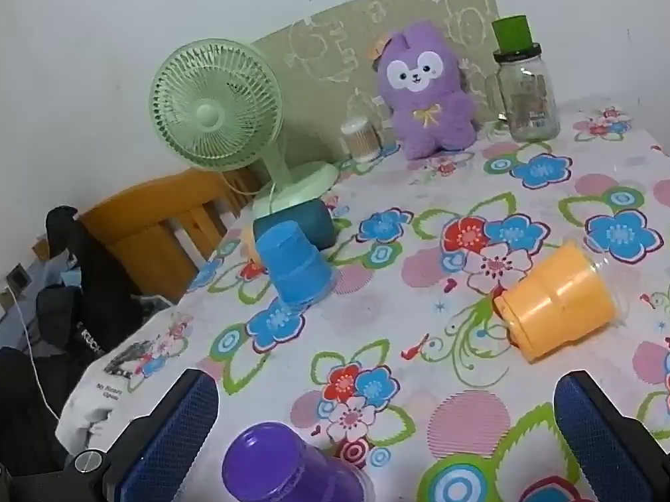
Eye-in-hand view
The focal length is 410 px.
Query: Which is further off, the orange cup seen at (x=562, y=302) or the green desk fan?
Result: the green desk fan
Query: Would you mind estimating how wide the blue cup seen at (x=301, y=278) is? Don't use digits.
Result: six centimetres
Query: Could you tell me how long the blue cup seen at (x=301, y=278) is in the real world? Don't use digits.
Result: nine centimetres
